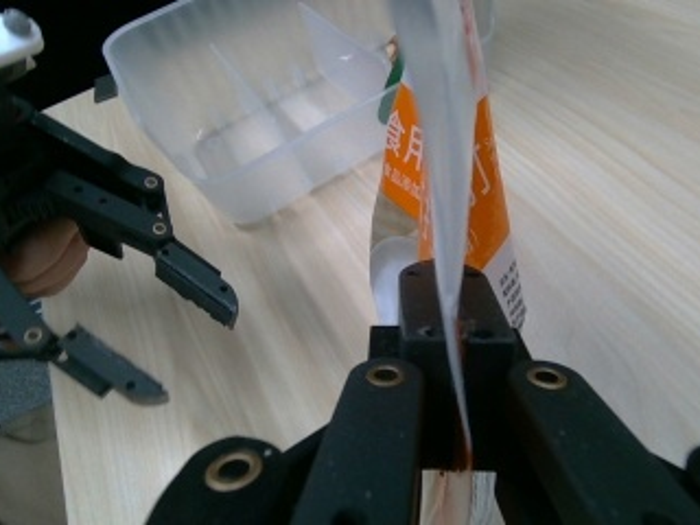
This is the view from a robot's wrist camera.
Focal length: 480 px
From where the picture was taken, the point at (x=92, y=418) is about 0.266 m away.
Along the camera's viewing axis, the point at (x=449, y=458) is 0.078 m out.
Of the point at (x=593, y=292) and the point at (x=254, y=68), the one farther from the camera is the point at (x=254, y=68).
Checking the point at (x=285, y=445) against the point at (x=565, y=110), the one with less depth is the point at (x=285, y=445).
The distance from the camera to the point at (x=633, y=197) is 0.263 m.
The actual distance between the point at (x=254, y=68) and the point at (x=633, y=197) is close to 0.294 m.
